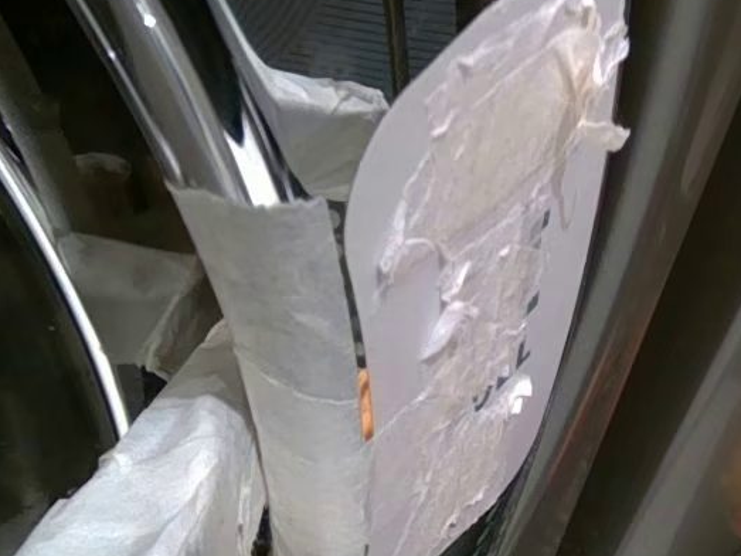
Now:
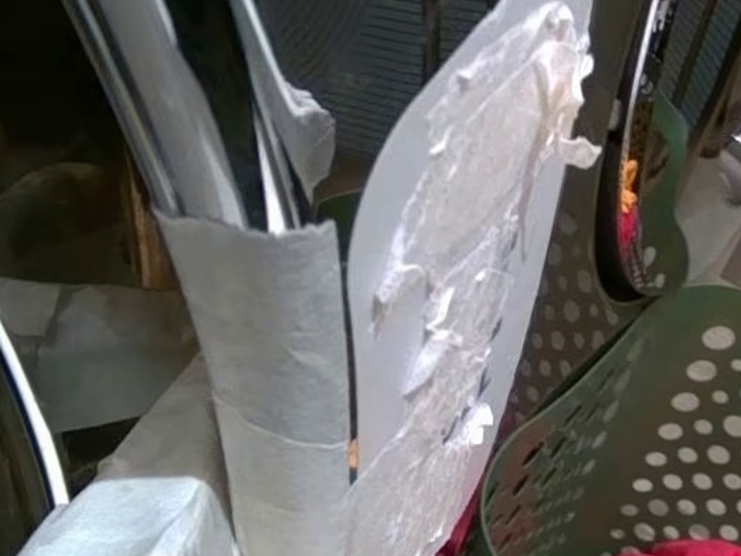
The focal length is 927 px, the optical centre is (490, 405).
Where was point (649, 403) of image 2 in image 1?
out of view
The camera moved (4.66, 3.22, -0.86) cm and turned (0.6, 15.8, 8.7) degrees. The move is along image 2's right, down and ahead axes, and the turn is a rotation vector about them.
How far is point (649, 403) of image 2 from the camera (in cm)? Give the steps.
Same point in image 1: out of view, so can't triangulate
Depth ≈ 61.1 cm
